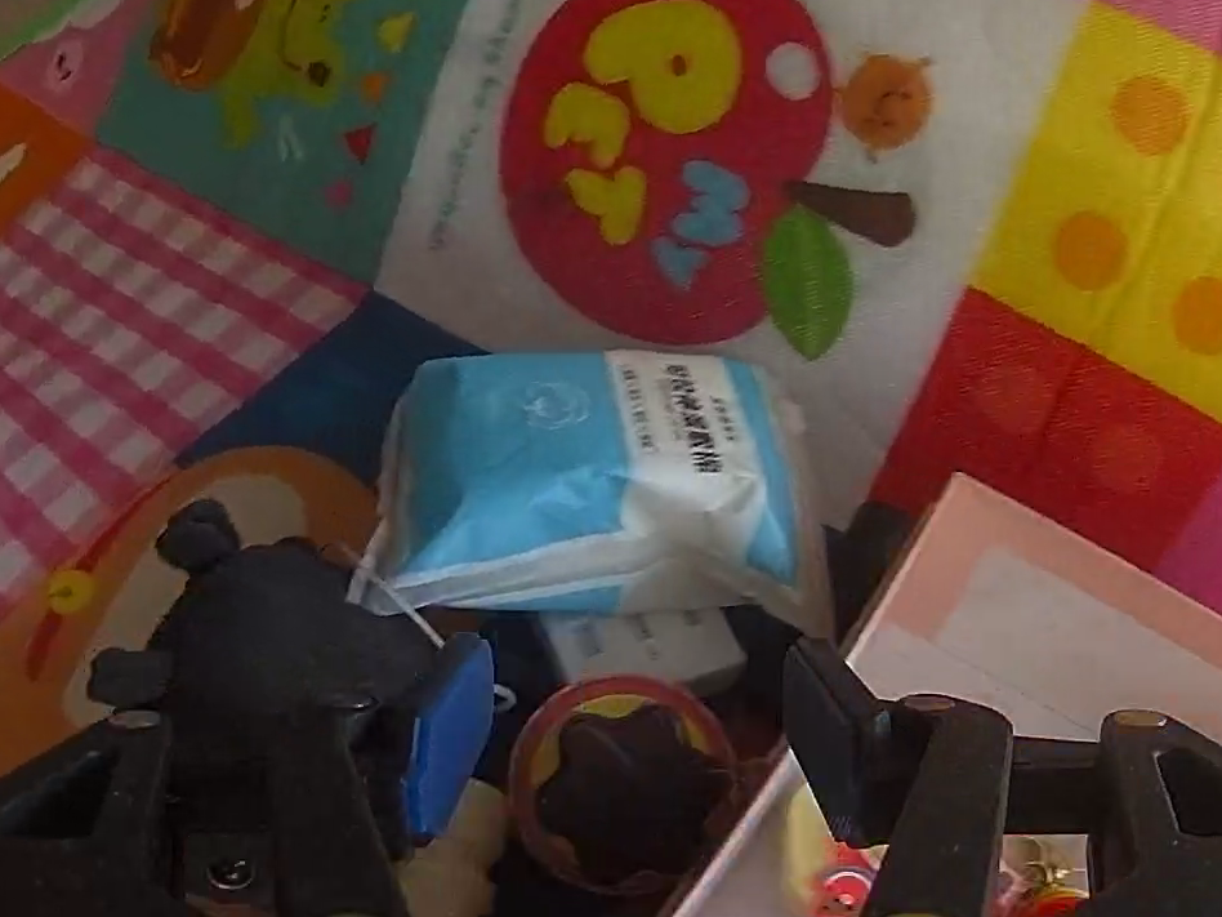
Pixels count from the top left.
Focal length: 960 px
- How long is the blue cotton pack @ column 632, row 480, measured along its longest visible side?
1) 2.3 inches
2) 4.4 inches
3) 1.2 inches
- 2
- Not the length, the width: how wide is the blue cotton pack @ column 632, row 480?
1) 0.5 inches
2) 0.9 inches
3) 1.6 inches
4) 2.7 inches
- 4
